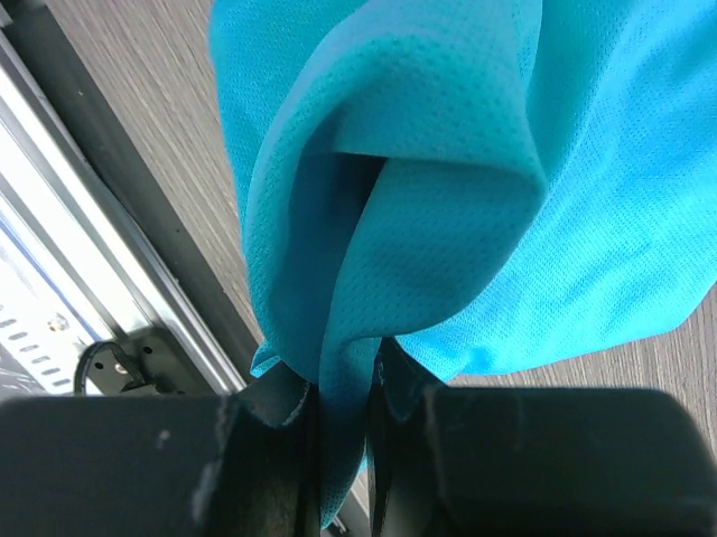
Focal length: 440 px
(1) Lateral offset, tool tip to the cloth near (476, 181)?
Solution: Right 2.4 cm.
(2) please estimate depth for the cloth near (476, 181)
Solution: 7.8 cm.
